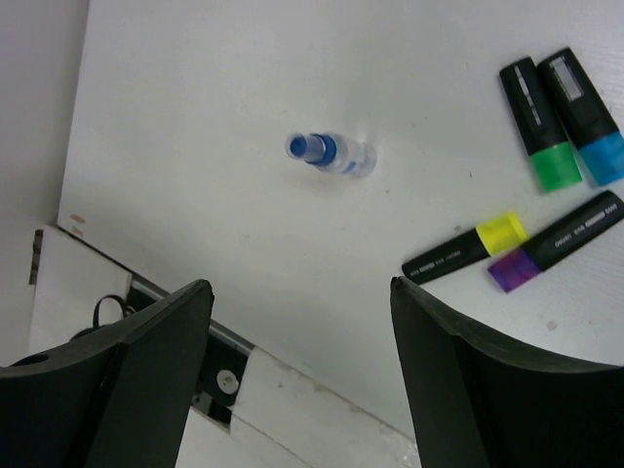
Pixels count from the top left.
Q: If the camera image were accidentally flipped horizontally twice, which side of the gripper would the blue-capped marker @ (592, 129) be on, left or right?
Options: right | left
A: right
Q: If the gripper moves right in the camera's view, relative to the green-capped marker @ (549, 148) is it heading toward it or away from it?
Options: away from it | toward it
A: toward it
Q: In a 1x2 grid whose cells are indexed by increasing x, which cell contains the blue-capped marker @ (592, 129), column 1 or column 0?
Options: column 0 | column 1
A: column 1
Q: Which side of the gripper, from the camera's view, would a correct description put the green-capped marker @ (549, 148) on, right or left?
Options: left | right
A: right
